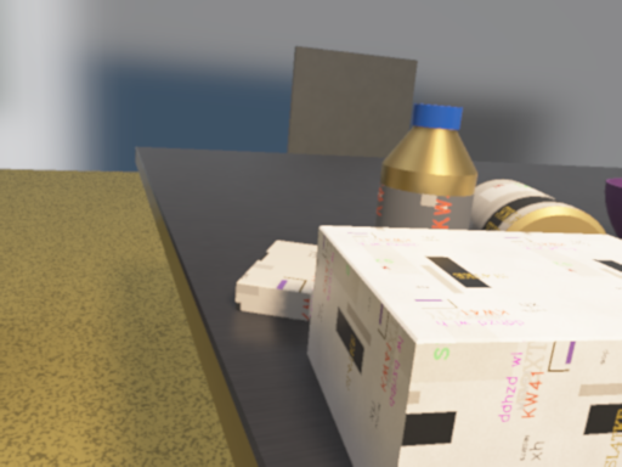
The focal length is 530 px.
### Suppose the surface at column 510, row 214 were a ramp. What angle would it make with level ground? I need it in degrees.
43

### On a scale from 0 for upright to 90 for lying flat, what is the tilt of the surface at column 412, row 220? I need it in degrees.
0

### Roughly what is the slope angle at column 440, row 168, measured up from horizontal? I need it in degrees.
57

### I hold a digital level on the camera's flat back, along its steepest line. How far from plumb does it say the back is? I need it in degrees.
15

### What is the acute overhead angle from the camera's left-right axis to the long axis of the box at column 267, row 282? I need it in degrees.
80

